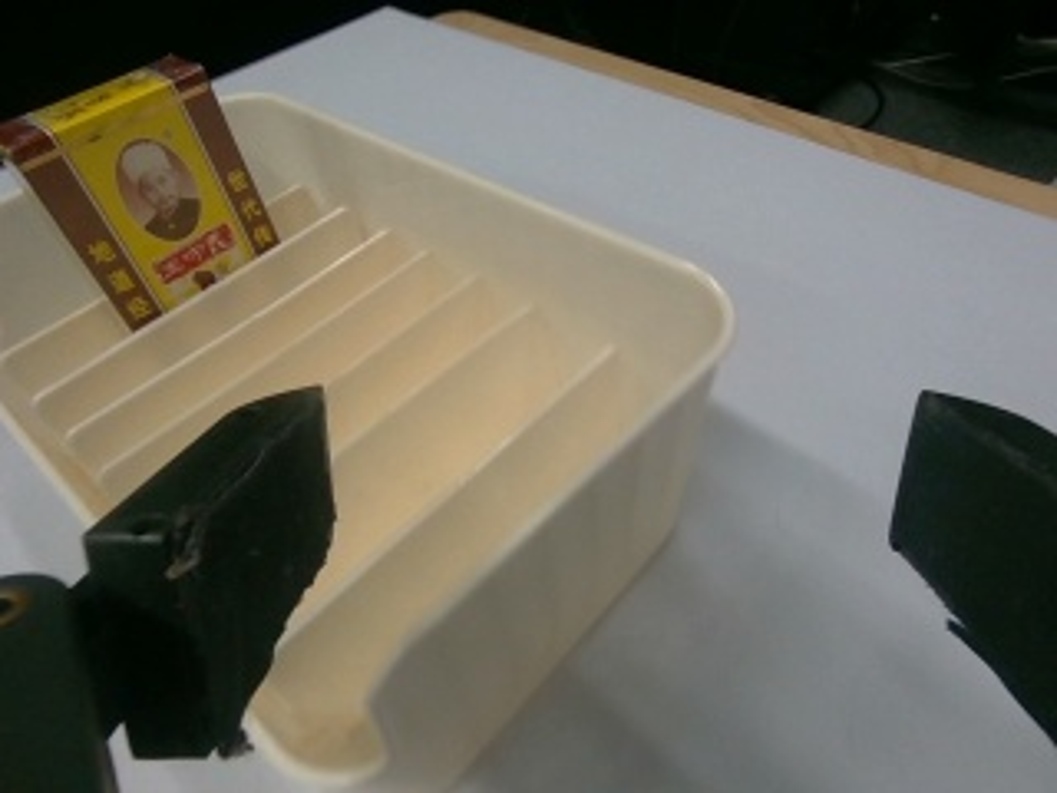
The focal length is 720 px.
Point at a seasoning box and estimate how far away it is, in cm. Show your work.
Position in the image: (127, 160)
Edge pixels: (62, 228), (229, 135)
Apparent span = sqrt((229 - 62)^2 + (228 - 135)^2) = 191 px
Real span: about 5.6 cm
Depth = focal length * real span / apparent span = 720 * 5.6 / 191 = 21.1 cm
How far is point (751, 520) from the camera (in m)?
0.239
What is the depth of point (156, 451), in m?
0.200
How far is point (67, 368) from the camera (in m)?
0.243
